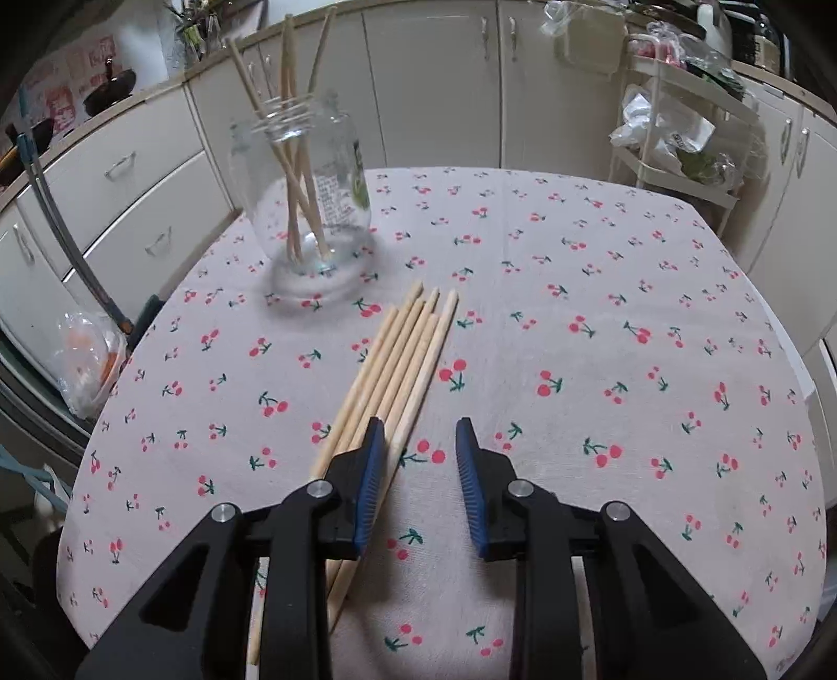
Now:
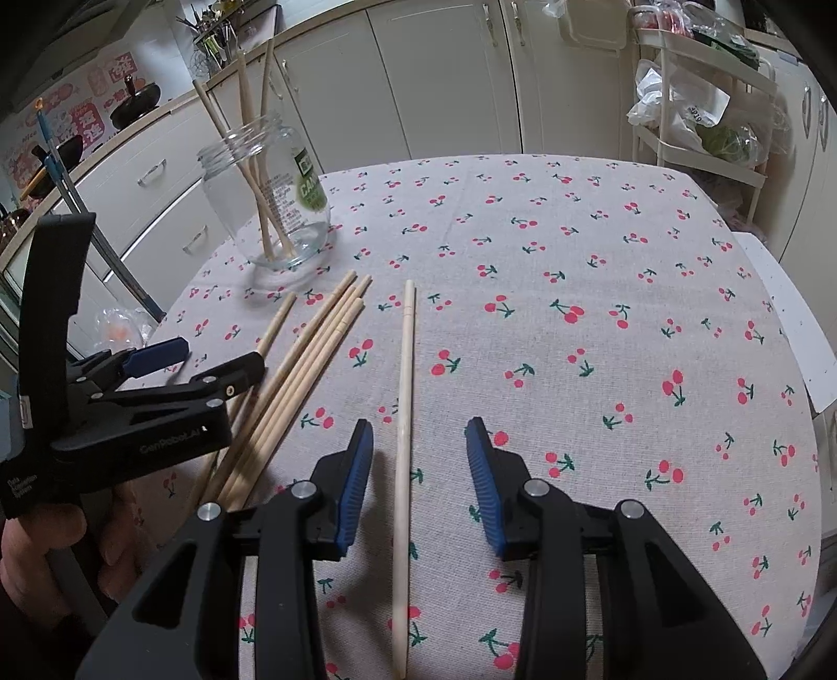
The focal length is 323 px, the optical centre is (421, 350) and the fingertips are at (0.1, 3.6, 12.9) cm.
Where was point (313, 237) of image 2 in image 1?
[346, 240]
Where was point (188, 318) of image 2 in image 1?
[186, 327]
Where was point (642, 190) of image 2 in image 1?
[660, 219]
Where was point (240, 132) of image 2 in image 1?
[280, 109]
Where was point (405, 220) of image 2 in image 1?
[452, 230]
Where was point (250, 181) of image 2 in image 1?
[285, 166]
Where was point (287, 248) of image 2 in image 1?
[322, 249]
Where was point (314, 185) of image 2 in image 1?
[363, 180]
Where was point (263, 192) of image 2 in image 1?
[301, 180]
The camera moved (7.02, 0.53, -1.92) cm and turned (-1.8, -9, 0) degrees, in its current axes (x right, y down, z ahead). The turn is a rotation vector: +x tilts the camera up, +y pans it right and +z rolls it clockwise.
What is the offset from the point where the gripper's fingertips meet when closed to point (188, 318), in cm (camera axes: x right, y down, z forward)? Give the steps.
In image 1: (186, 327)
Lens distortion: too large to triangulate
Estimated depth ≈ 23.3 cm
Right of the camera ≈ -20.9 cm
Down from the camera ≈ -2.9 cm
Offset = (right, down, depth) - fingertips = (-20.9, -2.9, 23.3) - (0.1, 3.6, 12.9) = (-21.0, -6.5, 10.4) cm
Would the fingertips close on that exact spot? no
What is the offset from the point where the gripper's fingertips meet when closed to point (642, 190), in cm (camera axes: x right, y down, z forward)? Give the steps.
In image 1: (660, 219)
Lens distortion: too large to triangulate
Estimated depth ≈ 19.8 cm
Right of the camera ≈ 18.5 cm
Down from the camera ≈ -13.4 cm
Offset = (right, down, depth) - fingertips = (18.5, -13.4, 19.8) - (0.1, 3.6, 12.9) = (18.4, -17.0, 6.9) cm
Would the fingertips close on that exact spot? no
